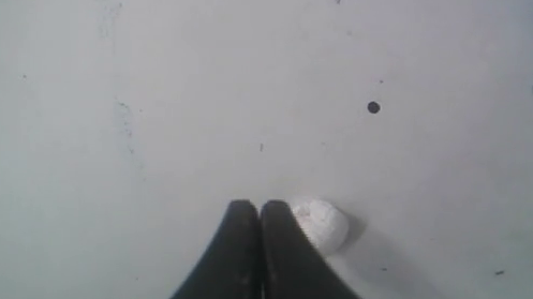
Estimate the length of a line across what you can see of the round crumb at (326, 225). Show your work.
Actual span ≈ 2.2 cm
Opposite edges: (303, 198), (342, 245)
Apparent span = sqrt((342 - 303)^2 + (245 - 198)^2) = 61 px
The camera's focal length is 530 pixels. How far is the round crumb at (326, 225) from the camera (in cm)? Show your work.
Distance from the camera = focal length * actual span / apparent span = 530 * 2.2 / 61 = 19.1 cm
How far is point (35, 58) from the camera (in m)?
0.218
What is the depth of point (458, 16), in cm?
17.3
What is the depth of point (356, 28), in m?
0.183
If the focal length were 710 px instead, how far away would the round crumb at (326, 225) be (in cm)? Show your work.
Distance from the camera = focal length * actual span / apparent span = 710 * 2.2 / 61 = 25.6 cm
